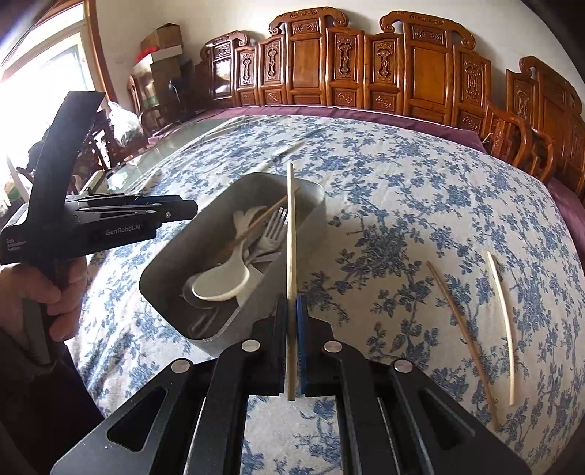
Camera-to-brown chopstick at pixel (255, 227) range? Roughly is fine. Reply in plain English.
26 cm from the camera.
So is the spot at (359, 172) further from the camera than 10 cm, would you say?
yes
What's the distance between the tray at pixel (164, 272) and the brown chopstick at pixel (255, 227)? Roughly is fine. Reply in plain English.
It's about 12 cm.
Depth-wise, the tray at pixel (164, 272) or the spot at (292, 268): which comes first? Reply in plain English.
The spot at (292, 268) is the nearer one.
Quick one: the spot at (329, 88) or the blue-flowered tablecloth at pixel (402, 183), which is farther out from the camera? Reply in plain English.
Looks like the spot at (329, 88).
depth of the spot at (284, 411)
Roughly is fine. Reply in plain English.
Around 15 cm.
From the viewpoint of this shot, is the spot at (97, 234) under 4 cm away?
no
